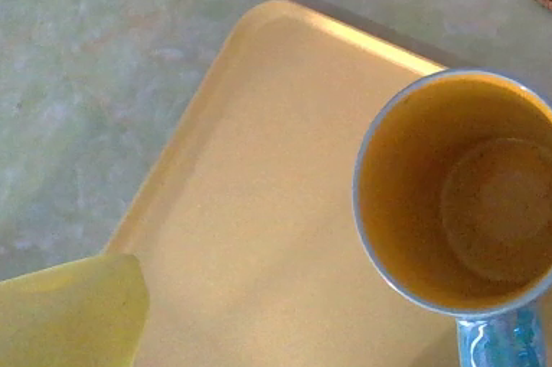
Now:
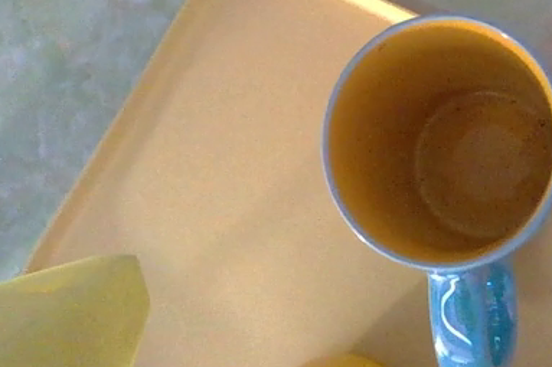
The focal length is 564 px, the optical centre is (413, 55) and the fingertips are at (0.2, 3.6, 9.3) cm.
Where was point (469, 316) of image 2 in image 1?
[498, 362]
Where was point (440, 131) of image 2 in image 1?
[465, 178]
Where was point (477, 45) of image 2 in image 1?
[498, 96]
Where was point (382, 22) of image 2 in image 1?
[406, 72]
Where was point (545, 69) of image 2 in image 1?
out of view
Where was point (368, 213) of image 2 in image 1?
[397, 260]
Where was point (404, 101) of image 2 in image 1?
[429, 149]
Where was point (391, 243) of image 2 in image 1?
[419, 290]
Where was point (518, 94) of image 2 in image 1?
[538, 140]
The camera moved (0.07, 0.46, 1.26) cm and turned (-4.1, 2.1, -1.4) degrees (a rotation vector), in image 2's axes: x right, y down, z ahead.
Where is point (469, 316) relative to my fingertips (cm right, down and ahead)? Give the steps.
Match in image 1: (498, 362)
Lens distortion: small
With the camera's turn undone = (498, 362) rotated by (4.1, -2.1, 1.4) degrees = (468, 312)
Disparity in y = 312 - 316 = -4 px, too small to triangulate
Depth by eye ≈ 18.1 cm
Right of the camera = (x - centre x) * depth / focal length = (469 - 413) * 18.1 / 564 = 1.8 cm
Down from the camera = (y - centre y) * depth / focal length = (316 - 55) * 18.1 / 564 = 8.4 cm
From the fingertips = (right, down, depth) - fingertips = (1.8, 8.4, 18.1) - (0.2, 3.6, 9.3) = (1.6, 4.8, 8.8) cm
Between the fingers? no
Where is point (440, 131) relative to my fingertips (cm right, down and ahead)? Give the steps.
Match in image 1: (465, 178)
Lens distortion: small
With the camera's turn undone = (465, 178) rotated by (4.1, -2.1, 1.4) degrees = (441, 137)
Disparity in y = 137 - 131 = 6 px, too small to triangulate
Depth by eye ≈ 29.6 cm
Right of the camera = (x - centre x) * depth / focal length = (440 - 413) * 29.6 / 564 = 1.4 cm
Down from the camera = (y - centre y) * depth / focal length = (131 - 55) * 29.6 / 564 = 4.0 cm
From the fingertips = (right, down, depth) - fingertips = (1.4, 4.0, 29.6) - (0.2, 3.6, 9.3) = (1.2, 0.4, 20.3) cm
Between the fingers? no
